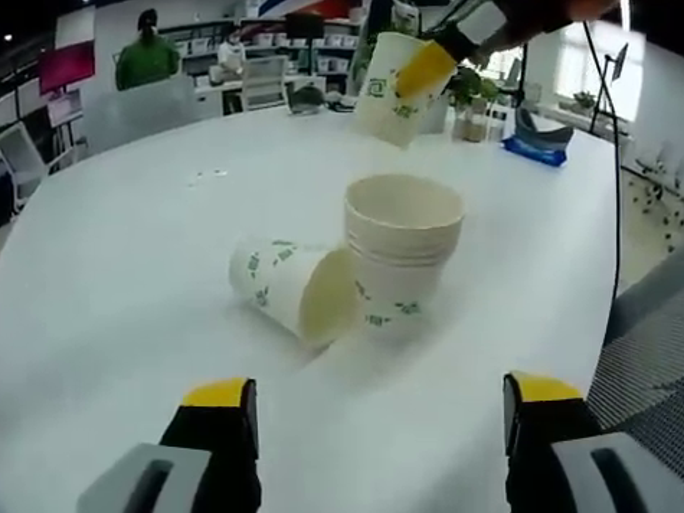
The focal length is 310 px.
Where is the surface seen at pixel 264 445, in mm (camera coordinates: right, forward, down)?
(-51, 158, 117)

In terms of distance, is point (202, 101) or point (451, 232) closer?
point (451, 232)

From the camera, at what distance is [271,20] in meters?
4.162

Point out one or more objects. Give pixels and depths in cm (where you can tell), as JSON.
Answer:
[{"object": "desk", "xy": [111, 283]}, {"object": "toppled cup", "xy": [293, 288], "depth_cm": 19.6}]

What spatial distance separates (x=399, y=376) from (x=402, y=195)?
0.421ft

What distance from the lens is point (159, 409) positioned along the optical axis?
0.552 feet

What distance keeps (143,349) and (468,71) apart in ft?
2.770

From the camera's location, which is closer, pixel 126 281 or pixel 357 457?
pixel 357 457

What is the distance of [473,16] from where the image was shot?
0.143m

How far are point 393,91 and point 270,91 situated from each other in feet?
10.087

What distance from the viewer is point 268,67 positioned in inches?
103.27

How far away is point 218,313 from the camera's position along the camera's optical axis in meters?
0.246

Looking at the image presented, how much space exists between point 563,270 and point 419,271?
239mm

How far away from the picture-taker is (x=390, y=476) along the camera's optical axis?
0.466 ft

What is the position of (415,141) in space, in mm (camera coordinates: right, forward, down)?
(170, 671, -271)

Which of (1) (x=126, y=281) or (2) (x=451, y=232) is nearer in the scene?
(2) (x=451, y=232)

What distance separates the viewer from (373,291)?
18.8cm

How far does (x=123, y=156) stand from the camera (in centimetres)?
67.4
